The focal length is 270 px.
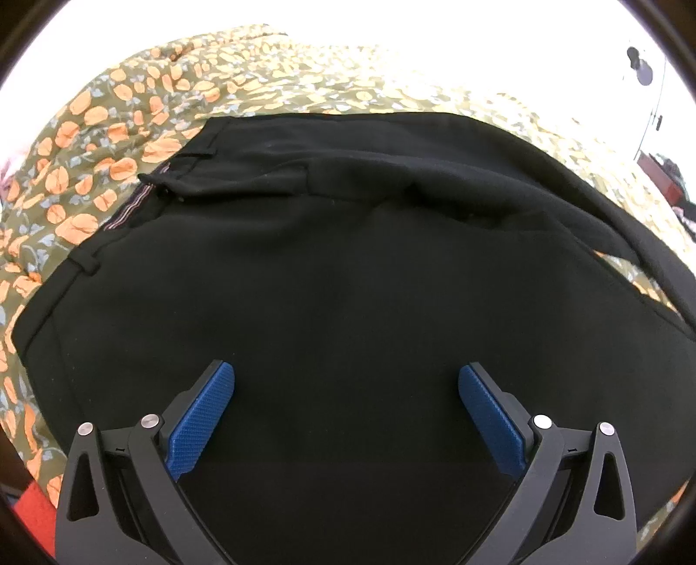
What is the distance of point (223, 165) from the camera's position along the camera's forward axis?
0.640 feet

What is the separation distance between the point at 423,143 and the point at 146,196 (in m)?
0.26

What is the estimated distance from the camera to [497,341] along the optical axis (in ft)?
0.34

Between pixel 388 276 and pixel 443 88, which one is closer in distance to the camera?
pixel 388 276

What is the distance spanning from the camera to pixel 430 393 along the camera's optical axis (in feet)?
0.31

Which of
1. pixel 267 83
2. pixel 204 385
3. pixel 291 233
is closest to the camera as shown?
pixel 204 385

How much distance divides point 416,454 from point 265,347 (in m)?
0.07

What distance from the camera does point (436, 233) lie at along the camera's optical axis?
0.14 metres

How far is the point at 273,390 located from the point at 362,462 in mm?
44

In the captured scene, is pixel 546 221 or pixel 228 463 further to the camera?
pixel 546 221

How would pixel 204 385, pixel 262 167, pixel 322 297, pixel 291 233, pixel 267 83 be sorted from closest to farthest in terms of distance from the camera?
pixel 204 385 → pixel 322 297 → pixel 291 233 → pixel 262 167 → pixel 267 83

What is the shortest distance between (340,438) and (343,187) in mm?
136

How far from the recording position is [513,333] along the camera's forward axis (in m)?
0.11

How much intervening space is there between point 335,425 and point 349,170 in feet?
0.46

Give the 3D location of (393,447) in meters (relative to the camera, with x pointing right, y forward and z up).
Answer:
(0.018, 0.085, -0.059)

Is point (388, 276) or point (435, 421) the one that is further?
point (388, 276)

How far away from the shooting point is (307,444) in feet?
0.28

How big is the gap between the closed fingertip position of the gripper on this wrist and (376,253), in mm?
54

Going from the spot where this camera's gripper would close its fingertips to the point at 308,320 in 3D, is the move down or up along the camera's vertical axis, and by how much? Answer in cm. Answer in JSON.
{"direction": "up", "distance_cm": 2.1}

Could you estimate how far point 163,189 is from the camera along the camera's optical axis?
0.18m

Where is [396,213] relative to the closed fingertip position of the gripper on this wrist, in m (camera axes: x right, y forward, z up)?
(0.031, 0.019, 0.078)

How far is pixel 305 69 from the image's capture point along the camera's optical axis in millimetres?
524

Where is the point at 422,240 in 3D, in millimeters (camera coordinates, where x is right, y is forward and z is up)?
(42, 138, 25)

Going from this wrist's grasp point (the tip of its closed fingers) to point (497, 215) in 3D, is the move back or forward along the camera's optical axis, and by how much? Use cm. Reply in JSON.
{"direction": "forward", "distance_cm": 2.3}

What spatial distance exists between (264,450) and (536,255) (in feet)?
0.57

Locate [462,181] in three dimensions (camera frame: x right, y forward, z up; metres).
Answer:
(0.077, 0.152, 0.069)

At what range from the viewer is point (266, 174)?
0.17 m
